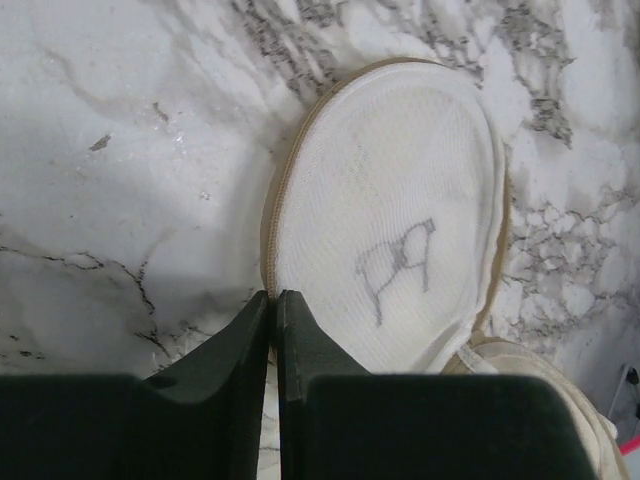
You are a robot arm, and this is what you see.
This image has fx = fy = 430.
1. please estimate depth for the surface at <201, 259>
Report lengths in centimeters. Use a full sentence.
From where the picture was taken, the surface at <201, 259> is about 14.2 centimetres away.
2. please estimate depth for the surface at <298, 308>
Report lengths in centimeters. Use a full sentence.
From where the picture was taken, the surface at <298, 308> is about 12.1 centimetres away.
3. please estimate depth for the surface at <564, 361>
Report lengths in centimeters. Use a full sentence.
From where the picture was taken, the surface at <564, 361> is about 37.7 centimetres away.
